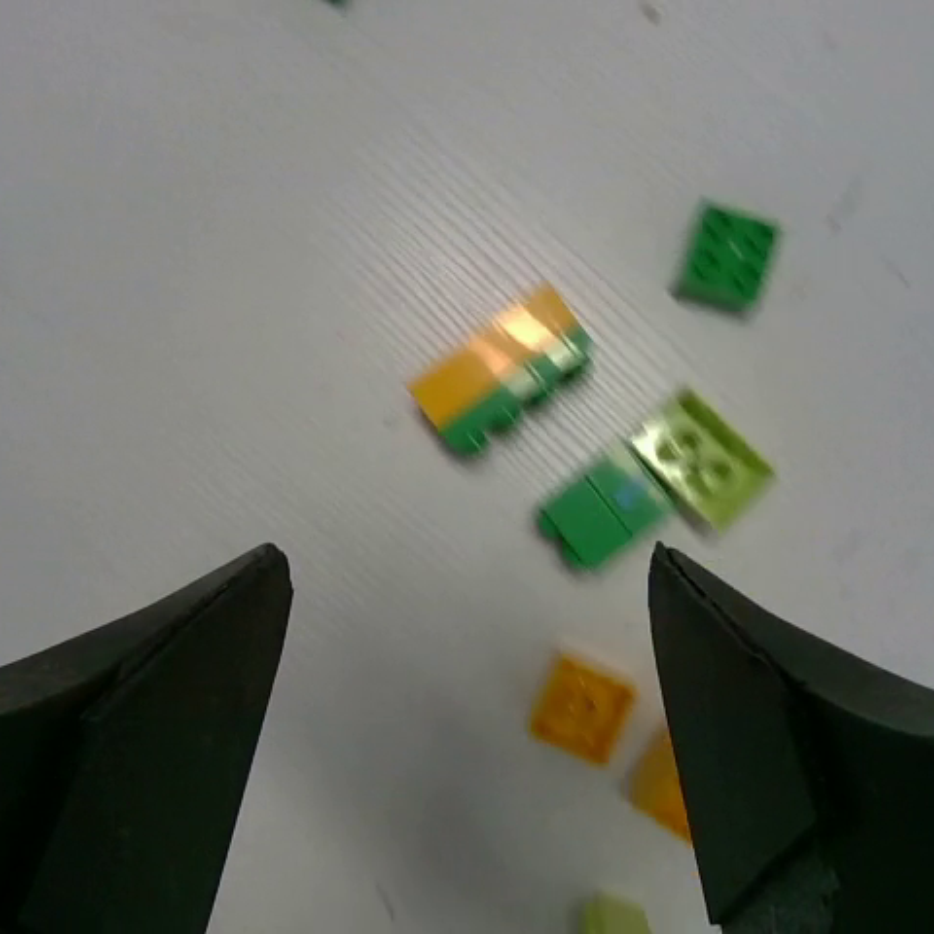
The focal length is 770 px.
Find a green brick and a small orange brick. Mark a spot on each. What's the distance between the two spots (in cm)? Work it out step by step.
Green brick: pixel (730, 248), depth ≈ 28.5 cm
Small orange brick: pixel (580, 715), depth ≈ 28.0 cm
Gap across the image ≈ 18.3 cm
Depth gap = 28.5 − 28.0 = 0.5 cm
Straight-line distance = √(gap across the image² + depth gap²) = √(18.3² + 0.5²) = 18.3 cm
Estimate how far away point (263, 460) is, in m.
0.31
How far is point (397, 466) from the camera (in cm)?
30.5
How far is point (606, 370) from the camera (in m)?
0.30
